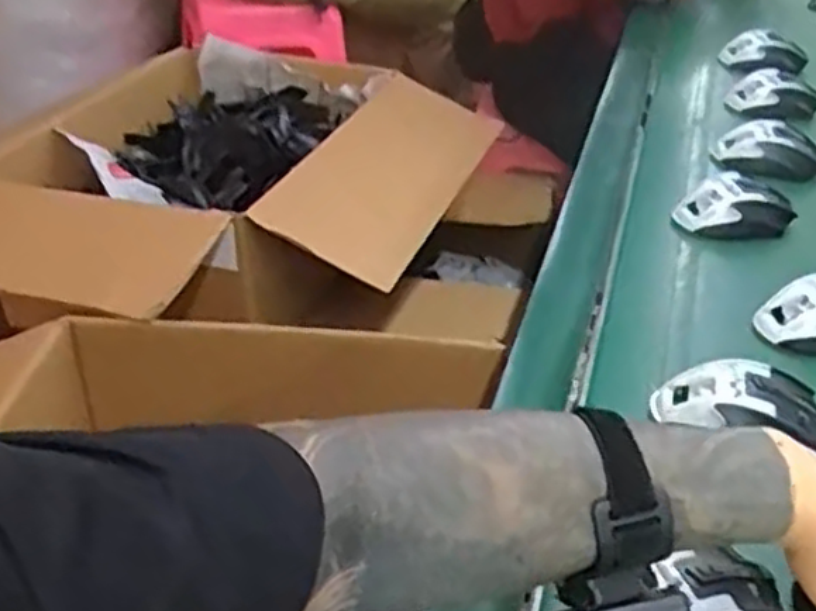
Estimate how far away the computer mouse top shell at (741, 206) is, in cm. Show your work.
Opposite edges: (670, 214), (796, 214)
Actual span ≈ 11.8 cm
Span in pixels = 796 - 670 = 126 px
Focal length ≈ 940 px
Distance = focal length * actual span / span in pixels = 940 * 11.8 / 126 = 88.0 cm
